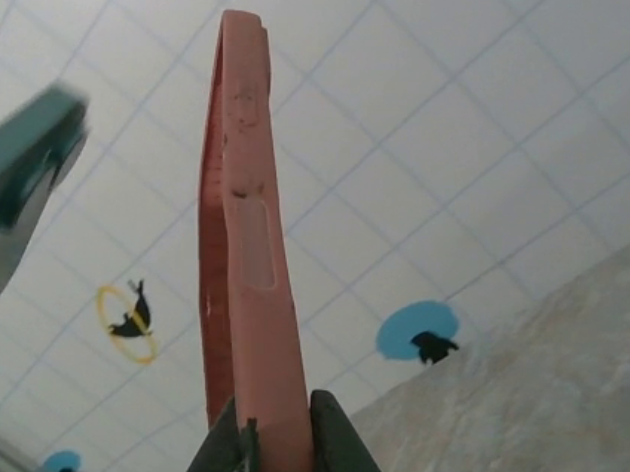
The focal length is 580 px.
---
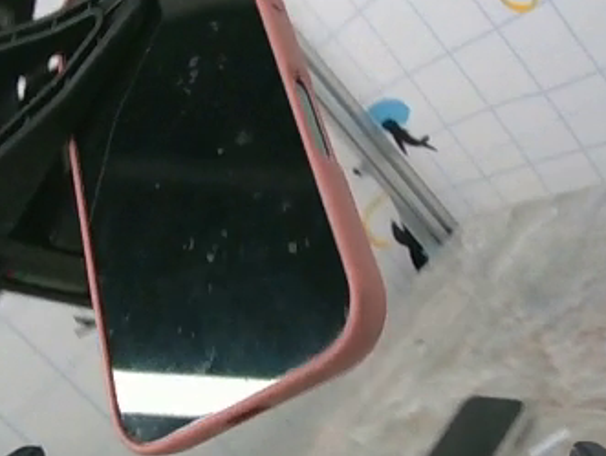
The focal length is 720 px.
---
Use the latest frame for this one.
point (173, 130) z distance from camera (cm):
17.5
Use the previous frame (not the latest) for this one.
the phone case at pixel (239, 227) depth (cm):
9.8
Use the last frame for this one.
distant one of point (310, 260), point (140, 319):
point (140, 319)
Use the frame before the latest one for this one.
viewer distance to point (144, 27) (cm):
47.3
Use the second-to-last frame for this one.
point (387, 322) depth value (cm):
58.6
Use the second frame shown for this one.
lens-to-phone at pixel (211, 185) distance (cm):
16.2
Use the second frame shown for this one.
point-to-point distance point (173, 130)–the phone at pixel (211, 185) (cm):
2.2
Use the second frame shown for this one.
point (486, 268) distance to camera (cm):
74.7
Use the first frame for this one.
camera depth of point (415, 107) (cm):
47.6
